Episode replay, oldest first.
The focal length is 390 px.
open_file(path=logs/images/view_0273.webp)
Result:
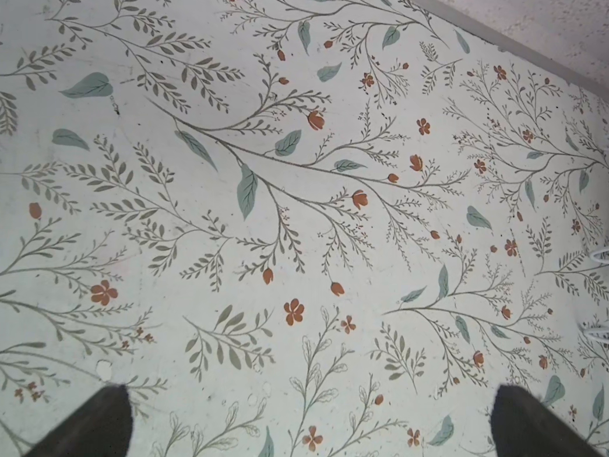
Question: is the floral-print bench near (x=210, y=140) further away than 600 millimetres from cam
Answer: No

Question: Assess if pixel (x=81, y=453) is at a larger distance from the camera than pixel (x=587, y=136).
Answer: No

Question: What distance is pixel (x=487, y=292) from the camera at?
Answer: 368 millimetres

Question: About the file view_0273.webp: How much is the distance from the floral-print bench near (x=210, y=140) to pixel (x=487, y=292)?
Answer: 279 millimetres

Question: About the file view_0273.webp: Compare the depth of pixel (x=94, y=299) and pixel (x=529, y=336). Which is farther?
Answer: Pixel (x=529, y=336)

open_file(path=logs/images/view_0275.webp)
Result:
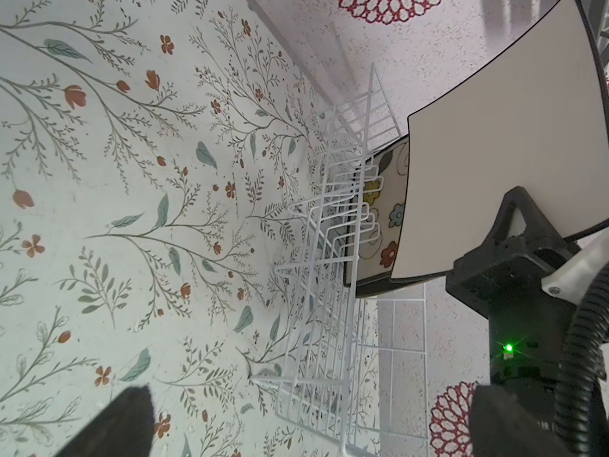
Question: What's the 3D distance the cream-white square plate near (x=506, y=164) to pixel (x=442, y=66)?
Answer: 366 millimetres

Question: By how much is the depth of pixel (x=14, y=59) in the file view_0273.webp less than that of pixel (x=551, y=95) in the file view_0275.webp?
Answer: 67 millimetres

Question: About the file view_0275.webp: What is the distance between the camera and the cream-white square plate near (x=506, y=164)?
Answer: 345 millimetres

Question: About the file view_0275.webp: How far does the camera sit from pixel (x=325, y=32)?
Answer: 582 millimetres

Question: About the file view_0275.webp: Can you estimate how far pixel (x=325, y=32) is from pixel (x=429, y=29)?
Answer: 159 millimetres

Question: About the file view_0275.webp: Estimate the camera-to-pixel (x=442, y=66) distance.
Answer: 642 millimetres

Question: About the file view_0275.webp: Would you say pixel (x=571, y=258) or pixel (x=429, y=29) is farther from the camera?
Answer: Pixel (x=429, y=29)

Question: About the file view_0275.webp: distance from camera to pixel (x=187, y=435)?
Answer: 340 millimetres

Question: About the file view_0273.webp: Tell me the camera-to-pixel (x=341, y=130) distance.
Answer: 342 millimetres

